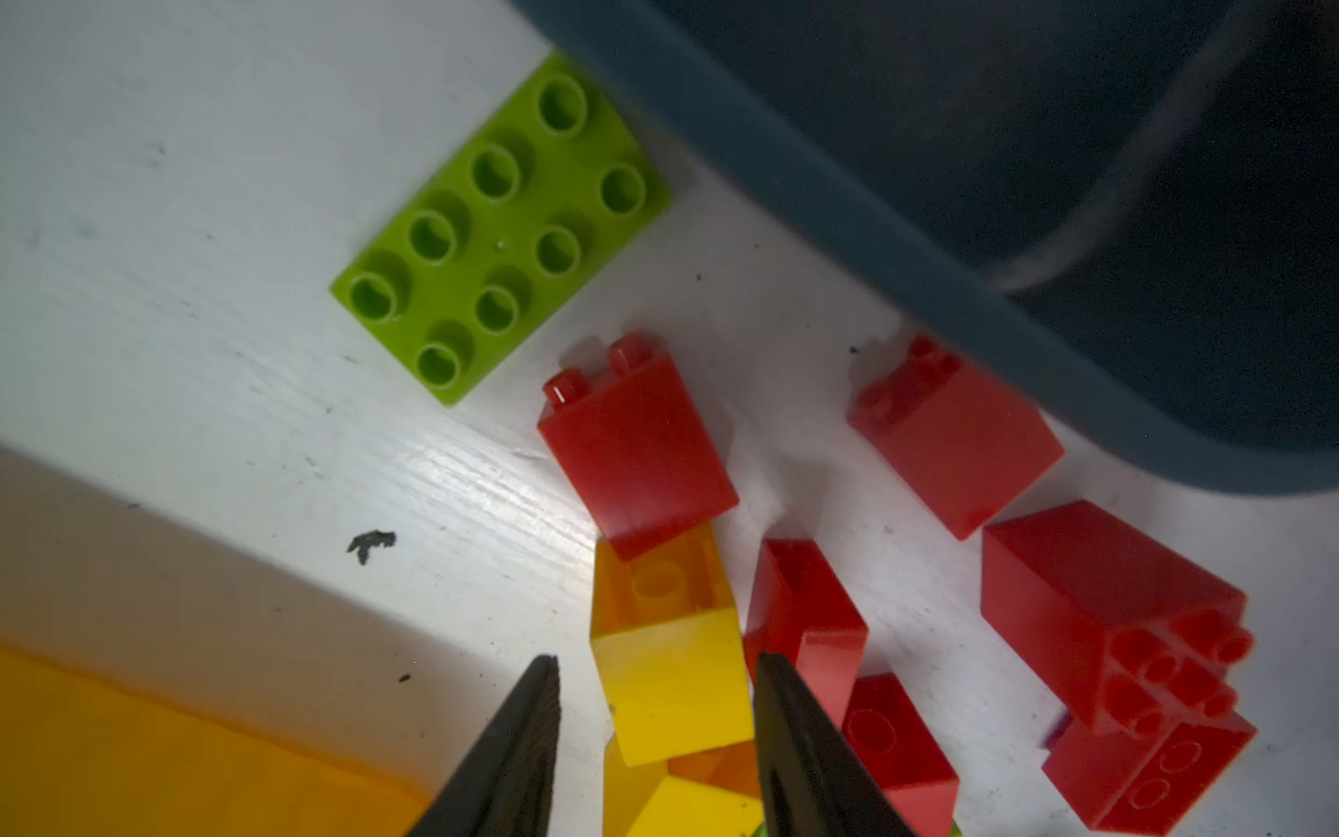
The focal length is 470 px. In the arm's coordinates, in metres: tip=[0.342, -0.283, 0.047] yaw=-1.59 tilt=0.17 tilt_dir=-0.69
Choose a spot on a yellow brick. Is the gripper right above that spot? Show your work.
Yellow brick: at (667, 646)
Where the gripper would land: (660, 660)
Error right in the image ~ 0.002 m
Error up in the image ~ 0.003 m
Image right, in the arm's axes = (cos(yaw), sin(yaw)) = (cos(-1.59), sin(-1.59)) = (-0.019, -1.000)
Image up, in the arm's axes = (-sin(yaw), cos(yaw)) = (1.000, -0.019)
Move = error right * image right + error up * image up = 0.002 * (-0.019, -1.000) + 0.003 * (1.000, -0.019) = (0.003, -0.002) m
New position = tip + move = (0.342, -0.283) + (0.003, -0.002) = (0.345, -0.285) m
Distance to move = sqrt(0.003**2 + (-0.002)**2) = 0.004 m
Lined up (within 0.02 m)? 0.004 < 0.02, so yes
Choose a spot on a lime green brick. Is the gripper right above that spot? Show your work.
Lime green brick: at (551, 187)
Where the gripper would land: (660, 660)
Error right in the image ~ -0.018 m
Error up in the image ~ 0.088 m
Image right, in the arm's axes = (cos(yaw), sin(yaw)) = (cos(-1.59), sin(-1.59)) = (-0.019, -1.000)
Image up, in the arm's axes = (-sin(yaw), cos(yaw)) = (1.000, -0.019)
Move = error right * image right + error up * image up = -0.018 * (-0.019, -1.000) + 0.088 * (1.000, -0.019) = (0.088, 0.016) m
New position = tip + move = (0.342, -0.283) + (0.088, 0.016) = (0.430, -0.267) m
Distance to move = sqrt(0.088**2 + 0.016**2) = 0.089 m
Lined up (within 0.02 m)? 0.089 >= 0.02, so no
